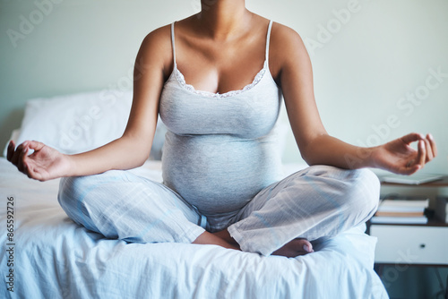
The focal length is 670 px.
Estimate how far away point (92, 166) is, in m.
1.504
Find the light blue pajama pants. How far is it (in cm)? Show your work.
Position in the image: (249, 225)
Edges: (64, 209), (375, 206)
Apparent size = sqrt((375 - 64)^2 + (209 - 206)^2) = 311 px
True size: about 69.4 cm
Distance from the camera = focal length * true size / apparent size = 670 * 69.4 / 311 = 149.5 cm
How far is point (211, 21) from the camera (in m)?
1.779
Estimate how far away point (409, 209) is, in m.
2.381
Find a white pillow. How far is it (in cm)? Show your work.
Position in the image: (81, 122)
Edges: (21, 123), (159, 120)
Apparent size = sqrt((159 - 21)^2 + (123 - 120)^2) = 138 px
True size: about 54.6 cm
Distance from the camera = focal length * true size / apparent size = 670 * 54.6 / 138 = 265.1 cm
